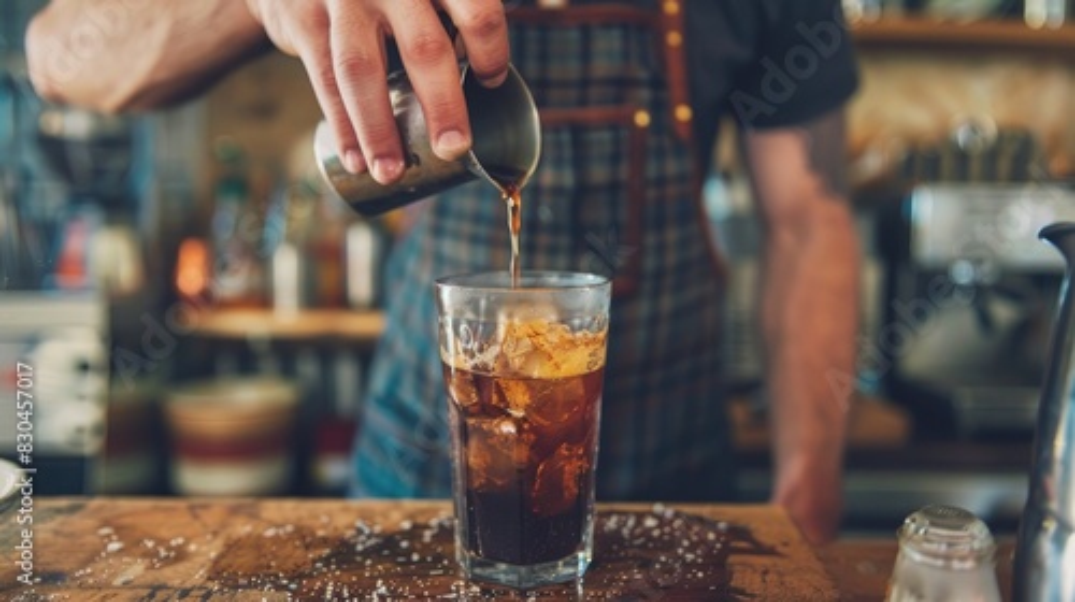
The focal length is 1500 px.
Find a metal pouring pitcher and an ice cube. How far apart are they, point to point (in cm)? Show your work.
Metal pouring pitcher: pixel (428, 170), depth ≈ 76.4 cm
Ice cube: pixel (560, 480), depth ≈ 74.2 cm
Offset in the image plane ≈ 16.8 cm
Depth offset = 76.4 − 74.2 = 2.2 cm
Total distance = √(offset in the image plane² + depth offset²) = √(16.8² + 2.2²) = 16.9 cm
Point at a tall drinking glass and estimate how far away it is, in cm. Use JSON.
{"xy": [523, 420], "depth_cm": 72.7}
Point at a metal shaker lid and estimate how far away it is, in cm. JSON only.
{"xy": [947, 538], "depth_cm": 63.4}
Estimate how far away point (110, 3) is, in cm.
94.5
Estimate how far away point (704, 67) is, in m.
1.071
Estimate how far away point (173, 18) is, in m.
0.929
